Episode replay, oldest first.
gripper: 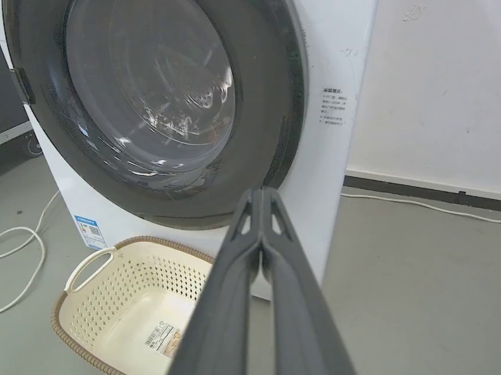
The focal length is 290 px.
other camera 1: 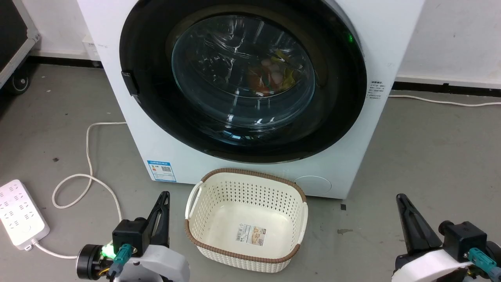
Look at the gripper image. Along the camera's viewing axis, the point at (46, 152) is 23.7 inches out.
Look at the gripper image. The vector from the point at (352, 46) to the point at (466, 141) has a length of 28.2 inches.
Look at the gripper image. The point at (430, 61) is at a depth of 29.3 inches.
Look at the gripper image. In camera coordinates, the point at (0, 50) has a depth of 39.4 inches.
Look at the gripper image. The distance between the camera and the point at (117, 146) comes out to 20.8 inches.
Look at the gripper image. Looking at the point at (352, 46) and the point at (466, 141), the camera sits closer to the point at (352, 46).
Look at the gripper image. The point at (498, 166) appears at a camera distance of 32.1 inches.
